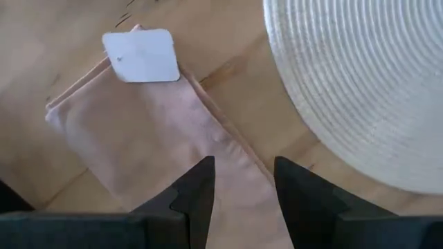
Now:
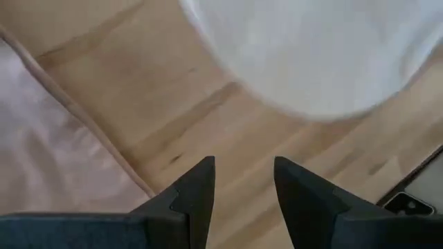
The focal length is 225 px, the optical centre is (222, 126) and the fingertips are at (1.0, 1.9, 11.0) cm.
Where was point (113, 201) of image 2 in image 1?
[256, 208]
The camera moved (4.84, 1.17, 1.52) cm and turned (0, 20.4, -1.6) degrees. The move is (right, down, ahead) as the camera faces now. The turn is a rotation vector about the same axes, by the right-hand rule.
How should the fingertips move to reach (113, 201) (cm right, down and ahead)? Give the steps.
Match in image 1: (256, 208)
Lens distortion: small
Corrected for the turn = (256, 208) rotated by (0, -20.4, 1.6) degrees = (173, 209)
Shift in x = 173 - 113 = 60 px
Pixels from centre = 173 - 222 = -49 px
Depth = (focal length × move right - pixels from centre × move ahead) / shift = (225 × 4.84 - (-49) × 1.52) / 60 = (1089 - (-74.48)) / 60 = 1163.48 / 60 = 19.4 cm
Right of the camera = (x - centre x) × depth / focal length = (113 - 222) × 19.4 / 225 = -9.4 cm
Down from the camera = (y - centre y) × depth / focal length = (201 - 126) × 19.4 / 225 = 6.5 cm
From the fingertips = (right, down, depth) - fingertips = (-9.4, 6.5, 19.4) - (1.0, 1.9, 11.0) = (-10.4, 4.6, 8.4) cm
Between the fingers? no
